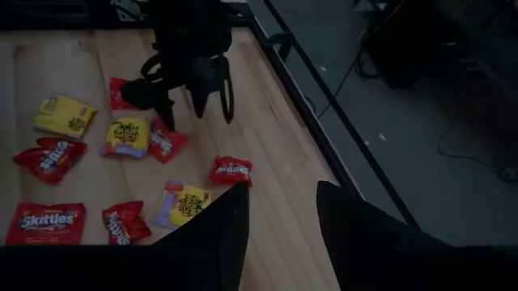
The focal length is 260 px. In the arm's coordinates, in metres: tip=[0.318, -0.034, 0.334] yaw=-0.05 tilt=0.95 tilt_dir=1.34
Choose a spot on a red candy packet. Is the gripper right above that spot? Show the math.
Red candy packet: pixel (125, 225)
Going straight down, the gripper lands at: (211, 278)
Error right in the image ≈ -0.132 m
Error up in the image ≈ 0.062 m
Image right, in the arm's axes = (cos(yaw), sin(yaw)) = (cos(-0.05), sin(-0.05)) = (0.999, -0.050)
Image up, in the arm's axes = (-sin(yaw), cos(yaw)) = (0.050, 0.999)
Move = error right · image right + error up · image up = -0.132 · (0.999, -0.050) + 0.062 · (0.050, 0.999) = (-0.129, 0.069) m
New position = tip + move = (0.318, -0.034) + (-0.129, 0.069) = (0.189, 0.035) m
Length of the move = √((-0.129)² + 0.069²) = 0.146 m
Lined up (within 0.02 m)? 0.146 ≥ 0.02, so no
